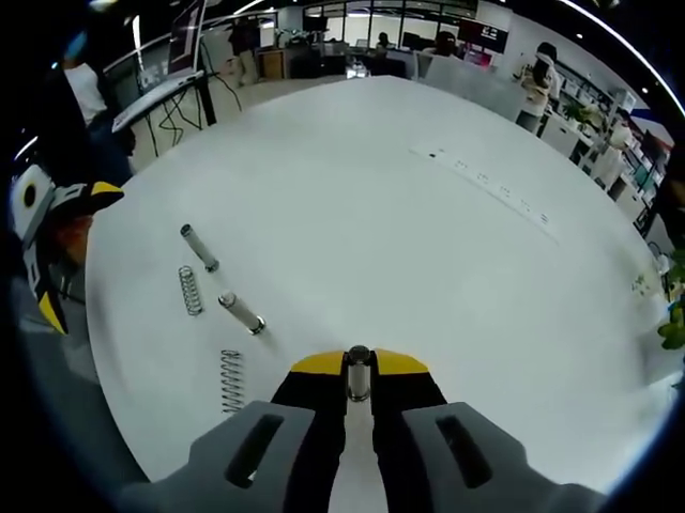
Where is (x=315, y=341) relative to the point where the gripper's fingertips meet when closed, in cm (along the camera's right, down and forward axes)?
(-3.2, 0.6, 4.0)

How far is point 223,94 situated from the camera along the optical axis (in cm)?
274.8

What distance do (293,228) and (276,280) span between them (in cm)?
6.3

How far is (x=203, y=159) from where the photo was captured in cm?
32.7

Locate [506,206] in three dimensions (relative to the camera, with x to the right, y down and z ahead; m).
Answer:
(0.229, -0.070, 0.273)

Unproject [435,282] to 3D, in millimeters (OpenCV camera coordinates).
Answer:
(77, 26, 199)

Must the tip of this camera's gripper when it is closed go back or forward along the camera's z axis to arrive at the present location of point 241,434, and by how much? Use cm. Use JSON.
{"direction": "back", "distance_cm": 8.3}

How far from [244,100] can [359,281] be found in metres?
3.861

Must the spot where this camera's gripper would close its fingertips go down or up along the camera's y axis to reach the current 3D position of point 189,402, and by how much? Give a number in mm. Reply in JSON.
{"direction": "down", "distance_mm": 62}

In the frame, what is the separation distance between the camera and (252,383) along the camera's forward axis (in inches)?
5.58

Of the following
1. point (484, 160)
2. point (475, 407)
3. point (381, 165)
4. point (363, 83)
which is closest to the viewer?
point (475, 407)

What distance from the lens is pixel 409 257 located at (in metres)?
0.215

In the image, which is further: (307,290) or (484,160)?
(484,160)

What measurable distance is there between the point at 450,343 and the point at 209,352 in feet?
0.664

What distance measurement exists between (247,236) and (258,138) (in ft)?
0.826

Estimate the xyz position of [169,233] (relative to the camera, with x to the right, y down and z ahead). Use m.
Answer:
(-0.237, -0.027, 0.225)

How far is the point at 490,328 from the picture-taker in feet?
0.560

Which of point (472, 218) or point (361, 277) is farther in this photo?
point (472, 218)

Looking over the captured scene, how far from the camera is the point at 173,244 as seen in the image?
0.216 metres

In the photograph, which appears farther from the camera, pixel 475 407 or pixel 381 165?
pixel 381 165

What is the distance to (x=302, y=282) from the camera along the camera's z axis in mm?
196

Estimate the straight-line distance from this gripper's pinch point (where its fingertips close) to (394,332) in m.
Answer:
0.055

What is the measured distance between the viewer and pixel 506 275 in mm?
204

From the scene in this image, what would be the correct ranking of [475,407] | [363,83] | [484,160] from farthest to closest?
[363,83], [484,160], [475,407]

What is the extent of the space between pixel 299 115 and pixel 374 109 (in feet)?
0.582

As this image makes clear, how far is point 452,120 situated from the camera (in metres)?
0.469

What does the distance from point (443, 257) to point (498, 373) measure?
0.127 metres
